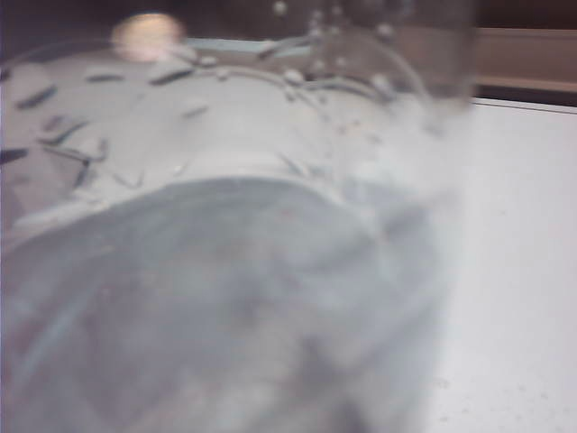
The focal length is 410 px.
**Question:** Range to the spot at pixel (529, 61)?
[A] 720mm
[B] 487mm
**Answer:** B

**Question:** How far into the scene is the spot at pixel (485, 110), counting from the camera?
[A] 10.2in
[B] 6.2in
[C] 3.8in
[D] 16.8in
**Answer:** D

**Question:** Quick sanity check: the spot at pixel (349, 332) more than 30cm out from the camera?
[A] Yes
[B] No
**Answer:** B

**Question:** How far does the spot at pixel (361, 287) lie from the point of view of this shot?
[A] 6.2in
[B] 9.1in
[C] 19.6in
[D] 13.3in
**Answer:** B

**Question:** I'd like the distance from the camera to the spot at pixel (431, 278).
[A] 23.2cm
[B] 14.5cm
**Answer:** A

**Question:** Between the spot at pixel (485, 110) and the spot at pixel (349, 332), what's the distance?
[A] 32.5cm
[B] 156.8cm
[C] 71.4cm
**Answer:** A

